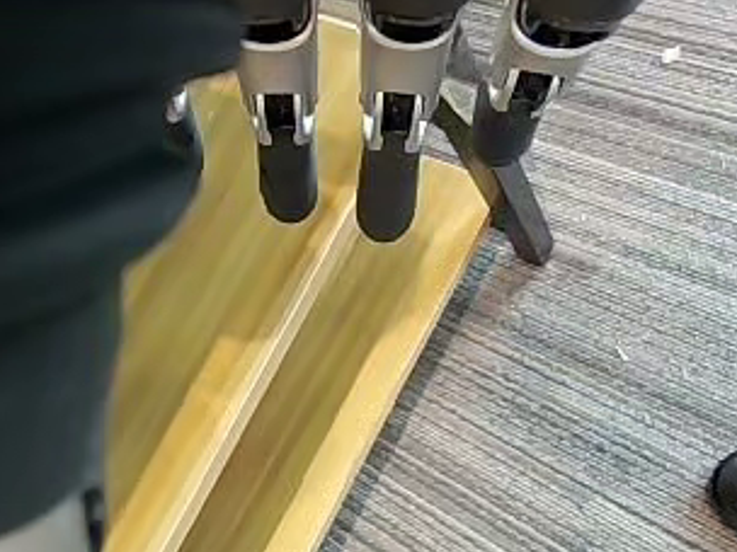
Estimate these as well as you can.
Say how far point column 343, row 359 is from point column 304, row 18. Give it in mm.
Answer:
Estimated: 414 millimeters.
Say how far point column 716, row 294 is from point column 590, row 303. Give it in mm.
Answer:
Estimated: 87 millimeters.
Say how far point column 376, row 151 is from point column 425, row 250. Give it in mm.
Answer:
Estimated: 363 millimeters.
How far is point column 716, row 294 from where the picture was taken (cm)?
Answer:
Depth: 54.0 centimeters.
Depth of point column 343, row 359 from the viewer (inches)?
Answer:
I'd estimate 20.5 inches.
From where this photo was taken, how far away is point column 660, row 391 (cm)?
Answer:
53.8 centimeters or so.
